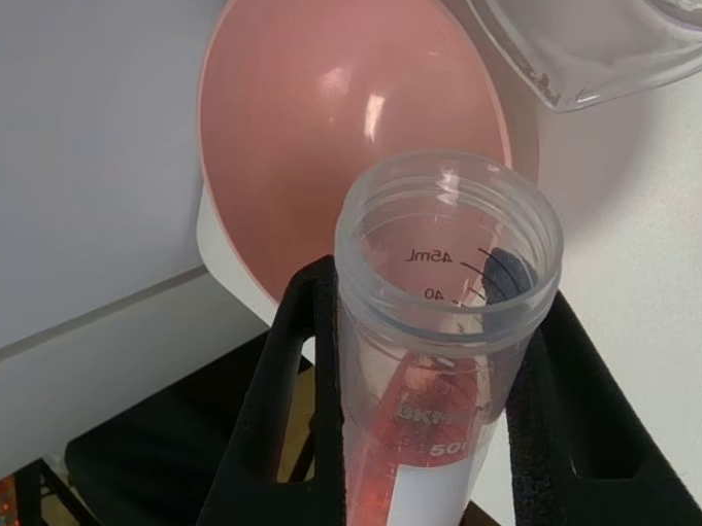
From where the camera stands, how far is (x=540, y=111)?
28.0 centimetres

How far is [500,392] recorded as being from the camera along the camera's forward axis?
105 millimetres

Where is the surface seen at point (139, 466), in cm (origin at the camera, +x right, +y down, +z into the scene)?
(-30.0, 29.1, 93.5)

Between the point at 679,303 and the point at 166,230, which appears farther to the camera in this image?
the point at 166,230

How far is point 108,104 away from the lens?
0.334 meters

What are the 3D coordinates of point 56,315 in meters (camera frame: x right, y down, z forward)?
(-0.172, 0.031, 0.391)

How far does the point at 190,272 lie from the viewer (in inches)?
18.75

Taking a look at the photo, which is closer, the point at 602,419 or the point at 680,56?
the point at 602,419

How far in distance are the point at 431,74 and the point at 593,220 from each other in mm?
92

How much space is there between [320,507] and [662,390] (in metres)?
0.249

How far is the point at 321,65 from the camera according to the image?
0.294 meters

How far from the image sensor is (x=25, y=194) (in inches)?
12.85

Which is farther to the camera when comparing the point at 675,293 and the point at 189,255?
the point at 189,255

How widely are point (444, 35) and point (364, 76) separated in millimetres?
46

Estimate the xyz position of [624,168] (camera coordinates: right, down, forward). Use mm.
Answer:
(108, -37, 262)

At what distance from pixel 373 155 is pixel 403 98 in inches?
1.30

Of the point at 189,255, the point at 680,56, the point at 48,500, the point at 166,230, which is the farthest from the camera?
the point at 48,500

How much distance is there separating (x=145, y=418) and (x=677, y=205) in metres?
0.869

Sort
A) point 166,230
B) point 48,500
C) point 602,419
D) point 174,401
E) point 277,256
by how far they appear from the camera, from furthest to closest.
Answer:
point 48,500 → point 174,401 → point 166,230 → point 277,256 → point 602,419

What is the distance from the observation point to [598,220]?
27.6 cm

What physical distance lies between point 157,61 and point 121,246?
116 millimetres

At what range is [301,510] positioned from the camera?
7.4 cm

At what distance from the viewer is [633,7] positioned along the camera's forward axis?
0.238 meters
